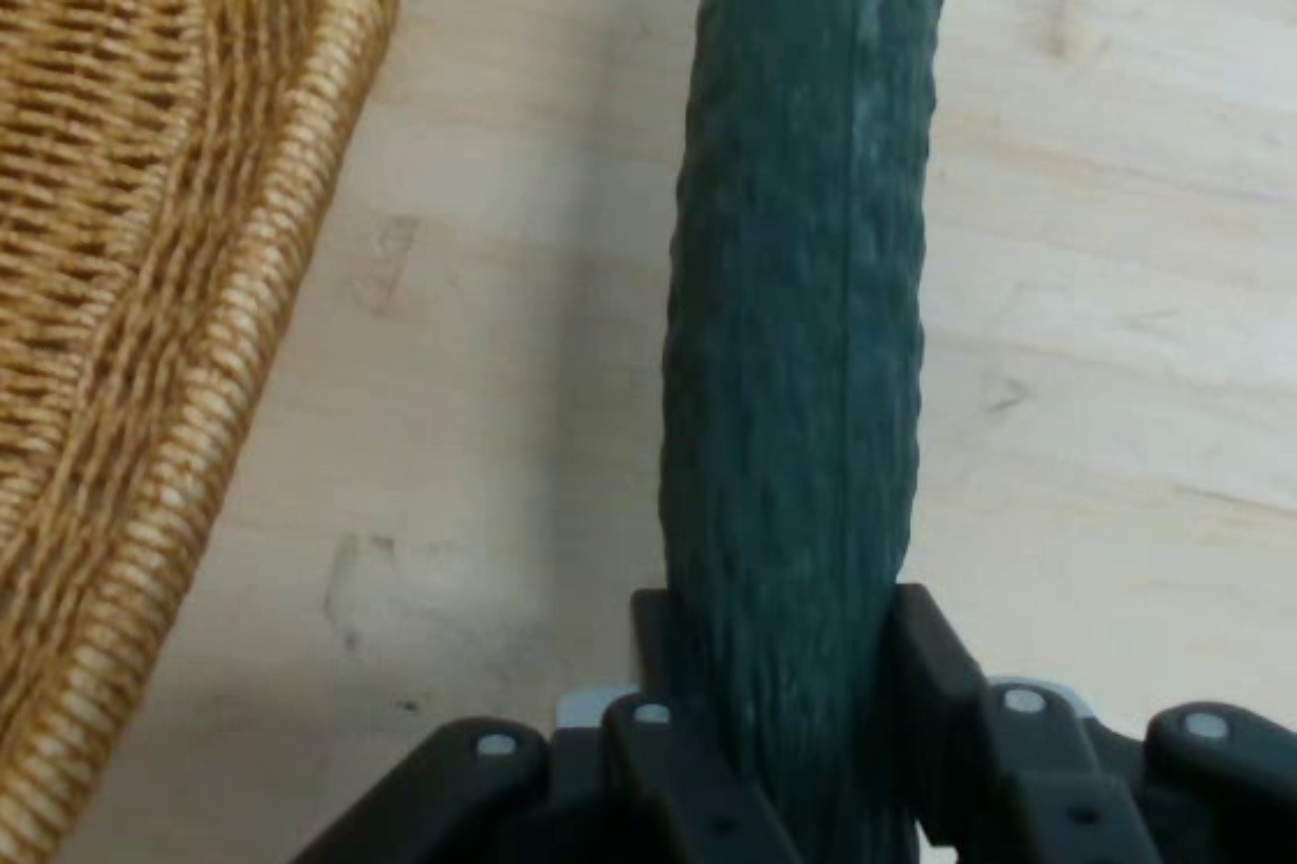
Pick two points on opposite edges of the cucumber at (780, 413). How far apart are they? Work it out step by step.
Real span: about 3.4 cm
Edge pixels: (663, 409), (918, 418)
Apparent span = sqrt((918 - 663)^2 + (418 - 409)^2) = 255 px
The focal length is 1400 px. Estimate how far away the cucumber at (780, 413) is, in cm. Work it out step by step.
Distance = focal length * real span / apparent span = 1400 * 3.4 / 255 = 18.7 cm
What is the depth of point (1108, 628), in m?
0.262
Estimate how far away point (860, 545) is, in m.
0.179
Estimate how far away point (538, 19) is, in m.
0.302
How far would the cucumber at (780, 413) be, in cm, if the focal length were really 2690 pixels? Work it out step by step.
Distance = focal length * real span / apparent span = 2690 * 3.4 / 255 = 35.9 cm
